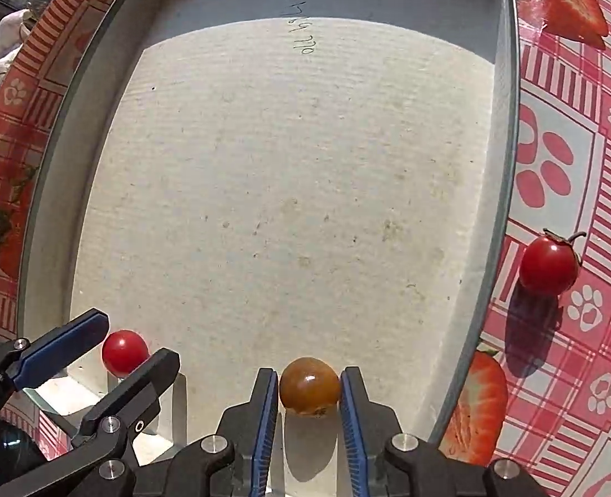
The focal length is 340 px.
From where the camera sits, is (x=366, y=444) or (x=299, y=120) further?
(x=299, y=120)

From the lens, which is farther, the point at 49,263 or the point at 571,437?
the point at 49,263

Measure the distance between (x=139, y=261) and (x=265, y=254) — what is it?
0.067 meters

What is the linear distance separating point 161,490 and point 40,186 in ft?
0.542

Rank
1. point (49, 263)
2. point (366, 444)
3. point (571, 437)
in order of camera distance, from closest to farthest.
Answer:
point (366, 444) < point (571, 437) < point (49, 263)

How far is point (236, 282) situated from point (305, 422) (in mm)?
64

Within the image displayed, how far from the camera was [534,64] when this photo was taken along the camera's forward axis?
116 mm

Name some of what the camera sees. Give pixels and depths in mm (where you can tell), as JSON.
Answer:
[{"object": "brown-orange tomato", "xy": [309, 385], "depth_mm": 108}, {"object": "stem", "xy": [553, 236]}]

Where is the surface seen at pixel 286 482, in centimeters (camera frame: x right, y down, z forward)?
(-0.8, 10.2, 12.5)

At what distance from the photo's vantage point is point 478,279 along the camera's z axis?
0.308ft

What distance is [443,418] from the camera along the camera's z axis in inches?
3.33

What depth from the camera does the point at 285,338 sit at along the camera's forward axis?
13.0 centimetres

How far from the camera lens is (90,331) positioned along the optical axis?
0.128 metres

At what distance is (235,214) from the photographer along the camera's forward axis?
0.140 metres

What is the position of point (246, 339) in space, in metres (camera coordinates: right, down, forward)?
(-0.024, 0.037, 0.134)

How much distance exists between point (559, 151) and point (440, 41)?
7.0cm

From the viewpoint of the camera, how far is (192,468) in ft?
0.198

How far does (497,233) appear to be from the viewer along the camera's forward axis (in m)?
0.087
